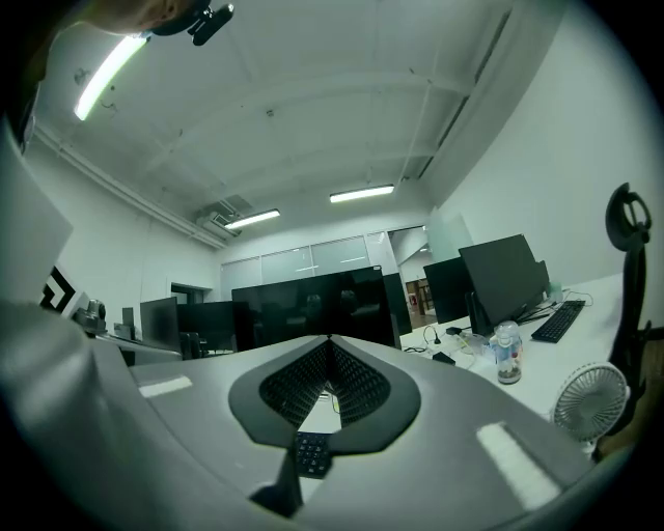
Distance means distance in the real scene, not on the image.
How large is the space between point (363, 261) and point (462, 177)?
241.0 centimetres

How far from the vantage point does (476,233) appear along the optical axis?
202.6 centimetres

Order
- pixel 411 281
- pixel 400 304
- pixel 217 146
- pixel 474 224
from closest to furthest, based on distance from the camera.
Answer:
pixel 400 304 → pixel 217 146 → pixel 474 224 → pixel 411 281

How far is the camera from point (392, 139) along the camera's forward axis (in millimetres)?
2314

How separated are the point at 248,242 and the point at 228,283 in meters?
1.088

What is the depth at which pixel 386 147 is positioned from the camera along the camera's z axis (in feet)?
8.164

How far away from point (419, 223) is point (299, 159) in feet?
9.226

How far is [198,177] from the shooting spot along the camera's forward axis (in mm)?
2103

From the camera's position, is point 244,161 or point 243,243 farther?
point 243,243

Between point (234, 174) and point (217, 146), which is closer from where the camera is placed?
point (217, 146)

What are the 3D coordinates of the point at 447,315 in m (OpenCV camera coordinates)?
(0.675, 0.328, 0.777)

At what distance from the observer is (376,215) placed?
3.299 m

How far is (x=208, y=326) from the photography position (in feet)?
3.042

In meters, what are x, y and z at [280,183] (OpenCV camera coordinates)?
(-1.095, -1.603, 2.941)

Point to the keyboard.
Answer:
[309,454]

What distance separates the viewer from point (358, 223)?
3.288 metres

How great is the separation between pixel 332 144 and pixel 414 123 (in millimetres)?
1485

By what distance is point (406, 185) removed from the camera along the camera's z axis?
3416 millimetres
